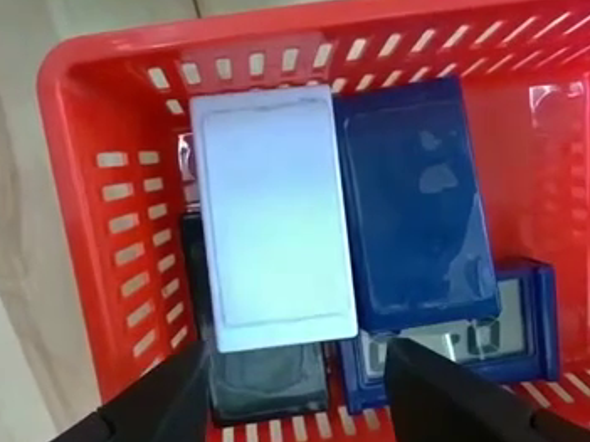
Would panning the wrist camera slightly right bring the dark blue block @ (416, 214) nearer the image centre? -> yes
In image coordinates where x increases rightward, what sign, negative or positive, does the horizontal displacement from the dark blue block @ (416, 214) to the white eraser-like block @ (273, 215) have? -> negative
